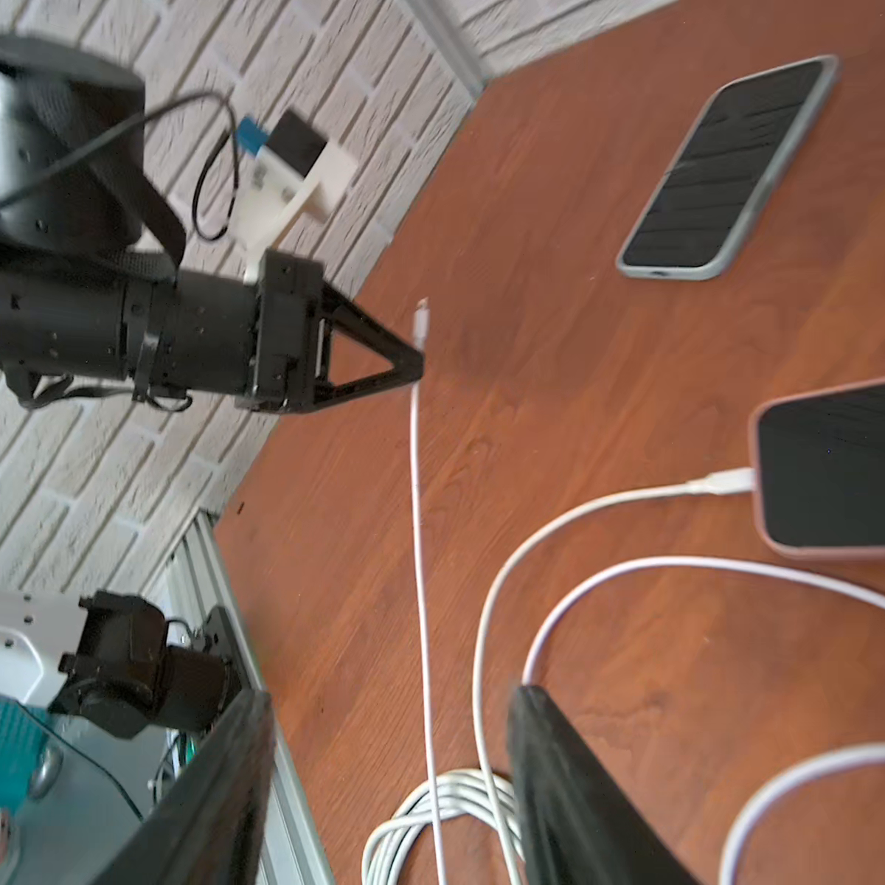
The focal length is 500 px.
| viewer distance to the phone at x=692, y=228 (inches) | 12.7 |
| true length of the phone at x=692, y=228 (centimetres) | 15.6 |
